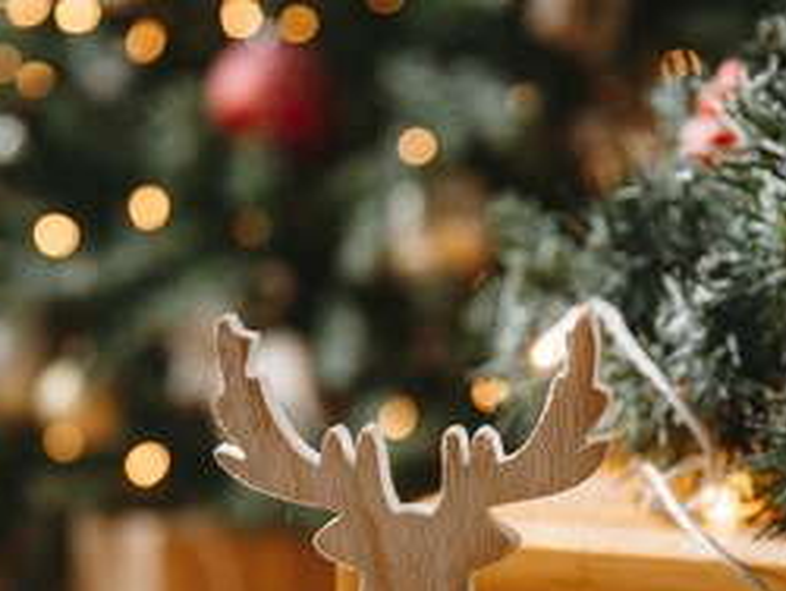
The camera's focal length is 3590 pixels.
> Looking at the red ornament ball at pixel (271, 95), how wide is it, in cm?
Approx. 6.4 centimetres.
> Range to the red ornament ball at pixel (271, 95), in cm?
Approx. 170.2 centimetres.
